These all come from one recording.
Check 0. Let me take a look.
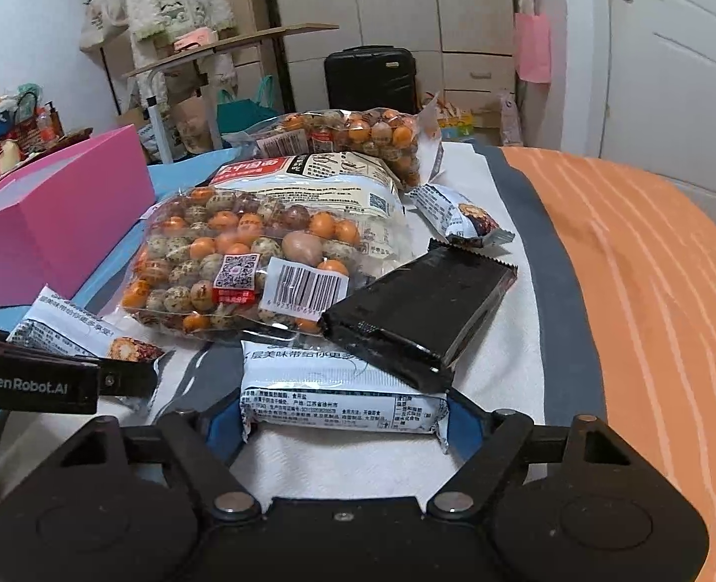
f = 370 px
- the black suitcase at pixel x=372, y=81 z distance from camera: 132.1 cm
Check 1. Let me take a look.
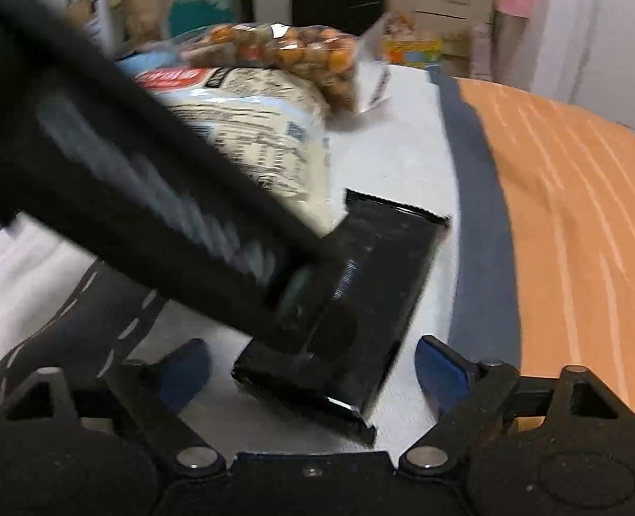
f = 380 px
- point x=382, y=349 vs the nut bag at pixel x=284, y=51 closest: point x=382, y=349
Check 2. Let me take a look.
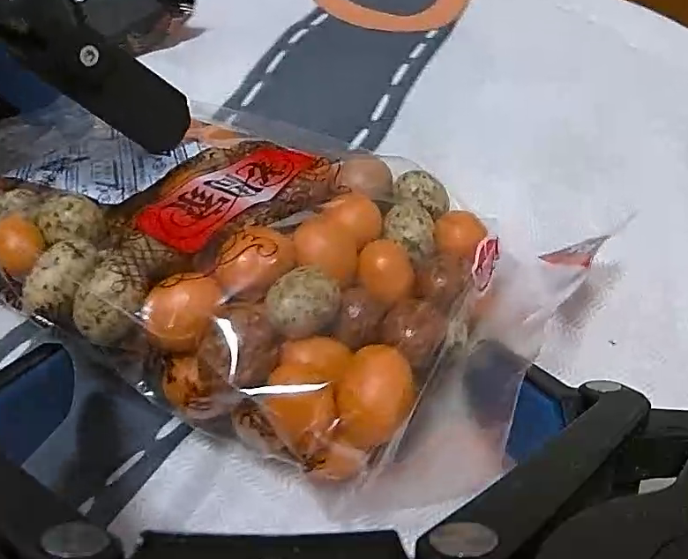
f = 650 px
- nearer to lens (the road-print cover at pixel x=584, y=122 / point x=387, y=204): point x=387, y=204
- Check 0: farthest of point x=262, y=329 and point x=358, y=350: point x=262, y=329
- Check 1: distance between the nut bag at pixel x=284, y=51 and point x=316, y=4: 128.6 cm
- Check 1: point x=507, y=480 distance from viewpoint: 4.8 cm
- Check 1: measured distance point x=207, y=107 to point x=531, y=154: 23.5 cm
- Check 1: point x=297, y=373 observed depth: 13.2 cm
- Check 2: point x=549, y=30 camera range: 25.7 cm
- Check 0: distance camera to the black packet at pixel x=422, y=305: 15.4 cm
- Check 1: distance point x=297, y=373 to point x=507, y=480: 9.1 cm
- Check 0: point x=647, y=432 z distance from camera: 11.9 cm
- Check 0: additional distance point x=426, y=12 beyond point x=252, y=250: 108.9 cm
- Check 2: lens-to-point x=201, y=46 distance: 26.1 cm
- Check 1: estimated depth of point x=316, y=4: 125.0 cm
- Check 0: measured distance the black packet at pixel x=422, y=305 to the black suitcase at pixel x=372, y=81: 144.3 cm
